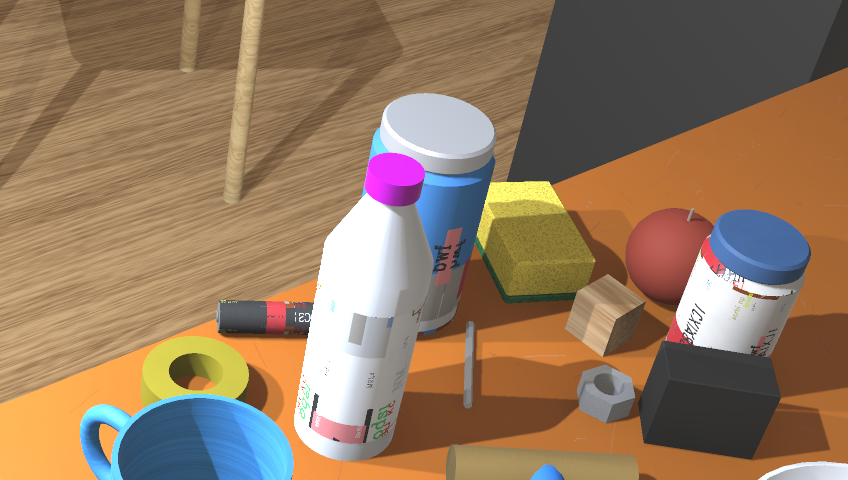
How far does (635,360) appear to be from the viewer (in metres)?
0.903

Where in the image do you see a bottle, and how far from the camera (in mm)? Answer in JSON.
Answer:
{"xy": [366, 316], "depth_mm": 715}

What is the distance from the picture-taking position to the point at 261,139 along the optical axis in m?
2.198

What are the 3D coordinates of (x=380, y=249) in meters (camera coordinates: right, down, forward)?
(-0.023, 0.005, 0.699)

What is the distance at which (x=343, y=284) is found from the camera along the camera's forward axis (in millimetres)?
709

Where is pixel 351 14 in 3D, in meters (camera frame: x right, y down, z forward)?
(-0.141, -0.438, 2.596)

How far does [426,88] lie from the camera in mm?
2425

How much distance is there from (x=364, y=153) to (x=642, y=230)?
131.6cm

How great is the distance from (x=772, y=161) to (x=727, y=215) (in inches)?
12.50

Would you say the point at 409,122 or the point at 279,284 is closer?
the point at 409,122

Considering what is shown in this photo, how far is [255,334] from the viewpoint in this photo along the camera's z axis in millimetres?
855

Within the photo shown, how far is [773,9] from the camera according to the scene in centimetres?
170.6

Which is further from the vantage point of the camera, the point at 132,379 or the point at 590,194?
the point at 590,194

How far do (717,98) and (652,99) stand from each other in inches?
4.44

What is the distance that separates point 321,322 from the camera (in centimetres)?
73.5

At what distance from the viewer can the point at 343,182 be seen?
7.034 feet

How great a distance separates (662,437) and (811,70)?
98.1cm

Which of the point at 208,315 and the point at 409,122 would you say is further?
the point at 208,315
